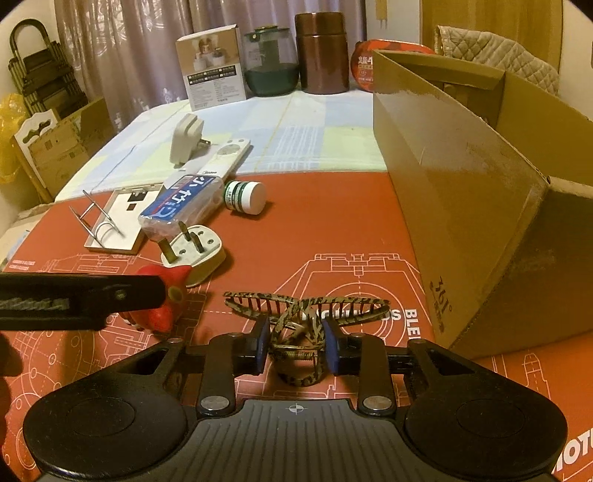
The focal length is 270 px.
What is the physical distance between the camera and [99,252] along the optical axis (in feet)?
0.84

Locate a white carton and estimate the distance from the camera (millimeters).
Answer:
[215, 63], 476 millimeters

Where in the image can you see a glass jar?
[270,61]

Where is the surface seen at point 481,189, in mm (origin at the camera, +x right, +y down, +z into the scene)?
(76, -27, 92)

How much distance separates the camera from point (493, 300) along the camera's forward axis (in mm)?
96

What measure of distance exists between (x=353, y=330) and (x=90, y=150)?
1275 mm

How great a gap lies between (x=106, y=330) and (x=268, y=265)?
15.1 centimetres

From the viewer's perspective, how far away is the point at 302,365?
0.523ft

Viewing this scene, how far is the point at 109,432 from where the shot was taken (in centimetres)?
4.0

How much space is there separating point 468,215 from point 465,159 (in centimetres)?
2.6

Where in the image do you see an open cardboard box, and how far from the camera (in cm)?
(463, 178), 10.8 cm

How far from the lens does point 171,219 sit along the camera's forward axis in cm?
22.8

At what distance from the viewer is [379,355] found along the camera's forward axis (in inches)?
3.18

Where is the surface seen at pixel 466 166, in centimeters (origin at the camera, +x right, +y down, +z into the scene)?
(7.6, -4.0, 10.2)

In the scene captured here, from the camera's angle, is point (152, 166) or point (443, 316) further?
point (152, 166)

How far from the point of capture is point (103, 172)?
405 millimetres

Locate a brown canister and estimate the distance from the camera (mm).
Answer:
(322, 52), 463 mm

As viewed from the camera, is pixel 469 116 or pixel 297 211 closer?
pixel 469 116

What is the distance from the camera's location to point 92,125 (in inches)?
34.54

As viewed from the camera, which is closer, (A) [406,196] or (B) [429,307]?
(B) [429,307]

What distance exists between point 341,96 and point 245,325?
0.52m
